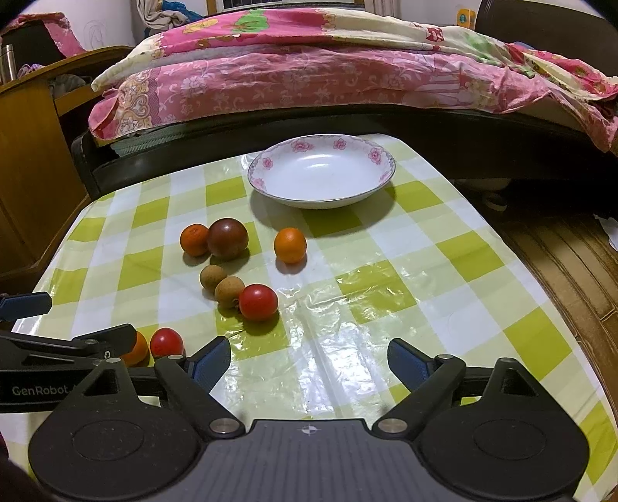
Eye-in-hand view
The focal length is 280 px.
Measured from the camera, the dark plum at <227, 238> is 259mm away.
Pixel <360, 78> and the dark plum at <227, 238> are 349mm apart.
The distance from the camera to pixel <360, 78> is 384mm.
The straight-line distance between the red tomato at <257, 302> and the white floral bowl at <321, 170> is 233mm.
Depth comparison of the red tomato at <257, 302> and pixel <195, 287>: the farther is pixel <195, 287>.
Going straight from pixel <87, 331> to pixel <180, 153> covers 319mm.
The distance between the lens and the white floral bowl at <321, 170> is 373mm.
